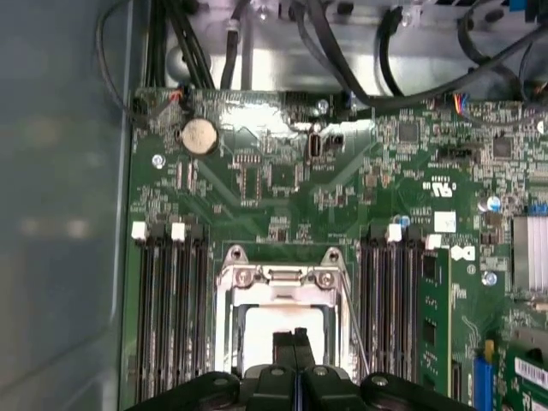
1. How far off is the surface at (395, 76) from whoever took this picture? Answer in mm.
Approximately 217 mm.
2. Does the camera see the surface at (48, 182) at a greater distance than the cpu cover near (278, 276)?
No.
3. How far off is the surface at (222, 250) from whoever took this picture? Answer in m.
Approximately 0.194 m.
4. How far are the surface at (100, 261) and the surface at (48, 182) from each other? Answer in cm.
Approximately 5.7 cm.
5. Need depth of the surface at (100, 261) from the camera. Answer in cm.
Approximately 16.9 cm.
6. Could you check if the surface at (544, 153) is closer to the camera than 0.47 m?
Yes.
